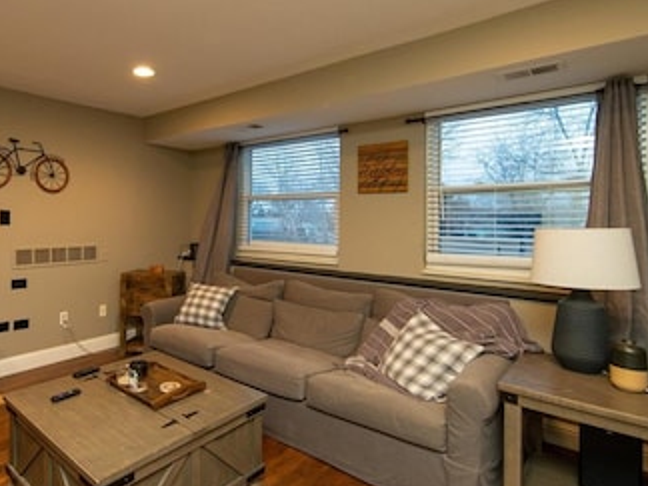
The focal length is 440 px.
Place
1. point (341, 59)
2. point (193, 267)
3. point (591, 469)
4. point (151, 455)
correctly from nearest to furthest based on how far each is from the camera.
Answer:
point (151, 455), point (591, 469), point (341, 59), point (193, 267)

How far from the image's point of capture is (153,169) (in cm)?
433

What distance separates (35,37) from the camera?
211 centimetres

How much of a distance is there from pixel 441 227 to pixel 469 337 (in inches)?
34.1

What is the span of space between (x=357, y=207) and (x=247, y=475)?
213cm

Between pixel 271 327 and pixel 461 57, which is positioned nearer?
pixel 461 57

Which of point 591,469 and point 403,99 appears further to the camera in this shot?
point 403,99

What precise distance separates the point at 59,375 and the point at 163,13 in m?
2.95

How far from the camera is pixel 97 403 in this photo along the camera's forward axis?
6.40ft

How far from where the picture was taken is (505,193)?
10.5ft

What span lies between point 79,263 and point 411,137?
3.03 m

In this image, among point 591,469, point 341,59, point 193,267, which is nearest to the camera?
point 591,469

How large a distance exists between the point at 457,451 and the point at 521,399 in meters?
0.36

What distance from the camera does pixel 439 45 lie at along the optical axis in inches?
101

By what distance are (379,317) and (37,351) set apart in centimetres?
285

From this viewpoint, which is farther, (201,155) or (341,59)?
(201,155)

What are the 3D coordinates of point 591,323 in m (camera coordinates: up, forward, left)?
(-0.35, 2.44, -1.16)

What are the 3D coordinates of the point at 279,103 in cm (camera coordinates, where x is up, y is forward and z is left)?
(104, 318, 37)

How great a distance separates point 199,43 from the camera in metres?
2.41

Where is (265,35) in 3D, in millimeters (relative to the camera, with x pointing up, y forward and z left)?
(1175, 2394, 355)

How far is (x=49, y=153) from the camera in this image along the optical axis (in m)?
3.34

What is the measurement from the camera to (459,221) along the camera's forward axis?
11.0ft

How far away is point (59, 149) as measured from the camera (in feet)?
11.2
